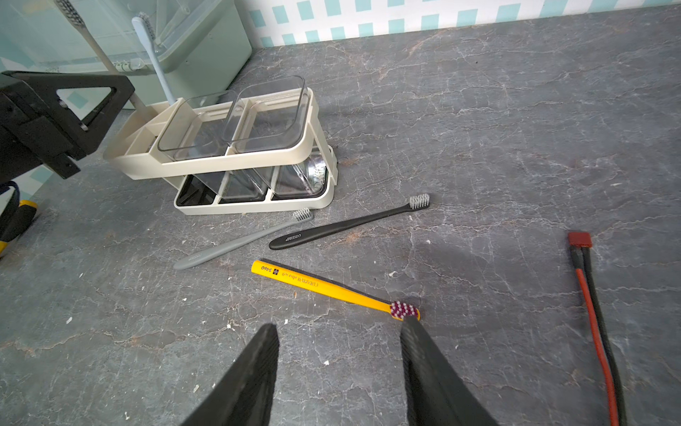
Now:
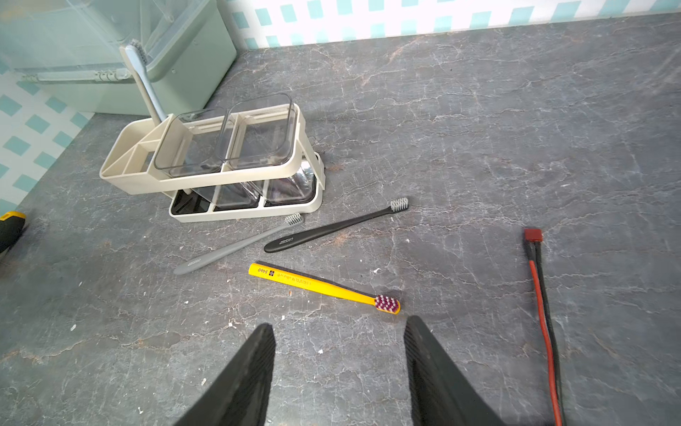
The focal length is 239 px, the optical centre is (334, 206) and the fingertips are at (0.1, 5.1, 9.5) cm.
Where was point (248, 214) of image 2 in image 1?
[255, 208]
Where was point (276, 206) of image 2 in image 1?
[284, 199]
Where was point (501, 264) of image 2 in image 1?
[541, 272]
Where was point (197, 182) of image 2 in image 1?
[201, 166]
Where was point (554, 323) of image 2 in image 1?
[612, 345]
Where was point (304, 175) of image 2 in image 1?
[315, 171]
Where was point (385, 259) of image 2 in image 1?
[402, 262]
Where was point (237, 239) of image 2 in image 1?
[242, 234]
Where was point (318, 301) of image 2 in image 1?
[326, 306]
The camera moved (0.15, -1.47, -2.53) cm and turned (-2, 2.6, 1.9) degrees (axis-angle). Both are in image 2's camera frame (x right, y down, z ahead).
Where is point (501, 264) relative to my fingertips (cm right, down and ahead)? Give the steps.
In image 1: (541, 272)
Lens distortion: small
Without the rotation = (541, 272) rotated by (2, -2.6, -1.9) degrees = (523, 254)
Shift in x = 523 - 501 = 22 px
Pixels from centre = 523 - 334 = 189 px
Depth = (focal length * move right - pixels from centre * move ahead) / shift = (239 * 0.15 - 189 * (-2.53)) / 22 = (35.85 - (-478.17)) / 22 = 514.02 / 22 = 23.4 cm
Right of the camera ≈ 16.4 cm
Down from the camera ≈ 5.3 cm
From the fingertips = (right, down, depth) - fingertips = (16.4, 5.3, 23.4) - (0.1, 5.1, 9.5) = (16.3, 0.2, 13.9) cm
Would closing now pinch that exact spot? no
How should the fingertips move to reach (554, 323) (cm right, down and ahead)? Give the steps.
In image 1: (612, 345)
Lens distortion: small
Without the rotation = (612, 345) rotated by (2, -2.6, -1.9) degrees = (587, 319)
Shift in x = 587 - 554 = 33 px
Pixels from centre = 587 - 334 = 253 px
Depth = (focal length * move right - pixels from centre * move ahead) / shift = (239 * 0.15 - 253 * (-2.53)) / 33 = (35.85 - (-640.09)) / 33 = 675.94 / 33 = 20.5 cm
Right of the camera ≈ 18.9 cm
Down from the camera ≈ 9.4 cm
From the fingertips = (right, down, depth) - fingertips = (18.9, 9.4, 20.5) - (0.1, 5.1, 9.5) = (18.8, 4.3, 11.0) cm
Would closing now pinch that exact spot? no
